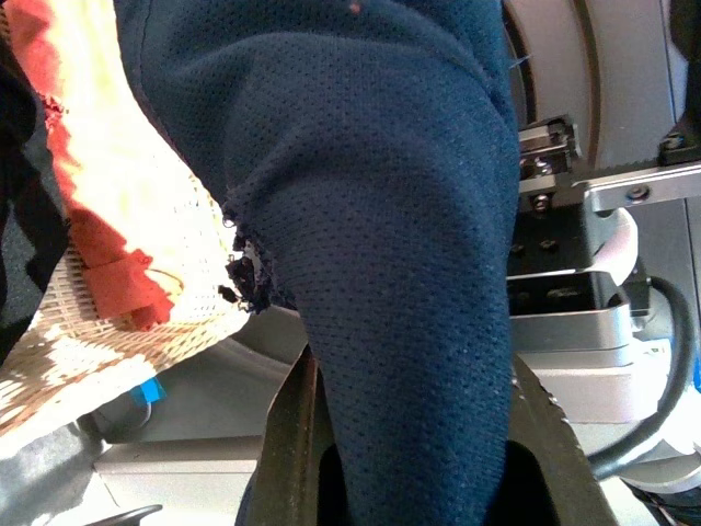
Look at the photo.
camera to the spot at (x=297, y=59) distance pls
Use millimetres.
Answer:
63
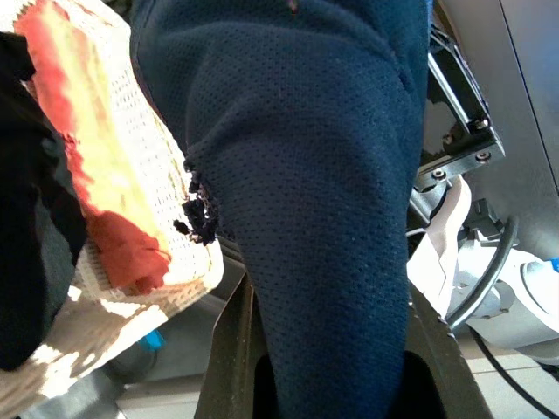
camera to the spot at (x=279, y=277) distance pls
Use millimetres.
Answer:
62
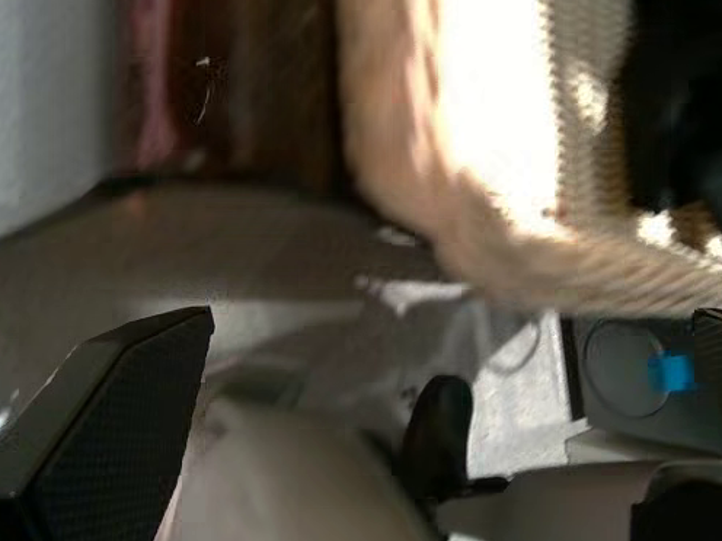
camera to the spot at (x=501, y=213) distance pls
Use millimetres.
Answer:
118
